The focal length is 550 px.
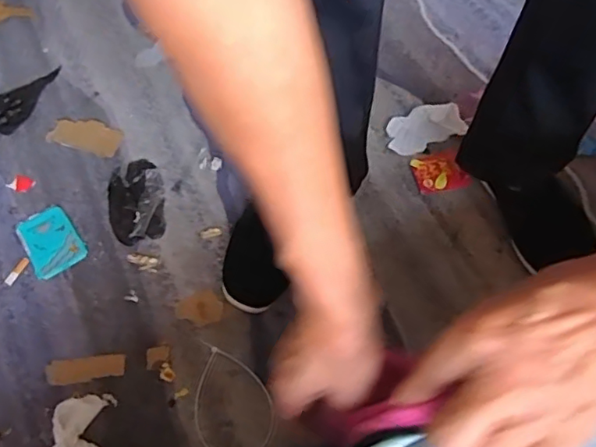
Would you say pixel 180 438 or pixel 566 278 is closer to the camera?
pixel 566 278

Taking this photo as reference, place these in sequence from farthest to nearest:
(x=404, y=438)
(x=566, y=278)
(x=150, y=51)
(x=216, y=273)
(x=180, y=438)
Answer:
(x=150, y=51) → (x=216, y=273) → (x=180, y=438) → (x=404, y=438) → (x=566, y=278)

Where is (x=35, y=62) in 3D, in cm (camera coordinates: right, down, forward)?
(-46.3, -28.1, 94.3)

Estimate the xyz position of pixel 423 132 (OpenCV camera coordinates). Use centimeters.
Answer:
(19.0, -14.0, 87.0)

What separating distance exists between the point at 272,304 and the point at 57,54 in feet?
1.981

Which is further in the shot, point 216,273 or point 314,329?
point 216,273

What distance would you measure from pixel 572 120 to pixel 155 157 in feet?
1.882

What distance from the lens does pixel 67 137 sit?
0.875 m

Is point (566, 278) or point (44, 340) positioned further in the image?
point (44, 340)

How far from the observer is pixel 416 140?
866 mm

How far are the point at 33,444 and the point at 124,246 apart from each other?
28.5 cm

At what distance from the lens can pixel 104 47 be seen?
0.967 meters

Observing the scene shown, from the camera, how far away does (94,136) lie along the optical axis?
0.874 metres

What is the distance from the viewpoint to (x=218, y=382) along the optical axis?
69.2cm

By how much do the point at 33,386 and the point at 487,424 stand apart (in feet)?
1.996

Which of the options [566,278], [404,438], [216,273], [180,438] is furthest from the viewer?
[216,273]

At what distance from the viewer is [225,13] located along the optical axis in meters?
0.241

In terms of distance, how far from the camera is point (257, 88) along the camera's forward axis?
0.260m

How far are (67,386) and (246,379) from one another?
23.1 cm

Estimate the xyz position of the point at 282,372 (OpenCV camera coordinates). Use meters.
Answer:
(-0.012, 0.098, 0.359)

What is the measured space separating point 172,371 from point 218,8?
55.2 cm

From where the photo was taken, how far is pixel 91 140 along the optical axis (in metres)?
0.871

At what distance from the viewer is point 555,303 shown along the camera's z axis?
26.7 cm
